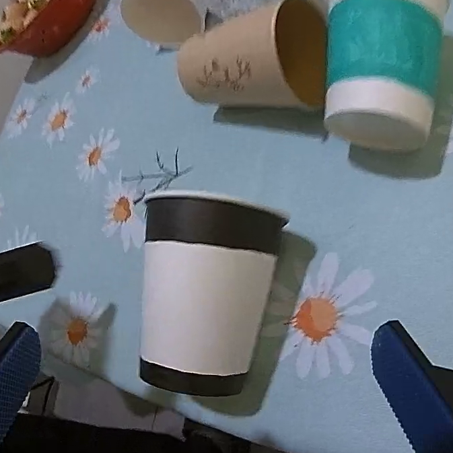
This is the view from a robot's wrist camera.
- What width must the gripper clear to close on the black-and-white paper cup? Roughly is fine.
- That'd be about 59mm.
- What's the z-distance of the black-and-white paper cup from the camera? Roughly is fine.
- 179mm, roughly.
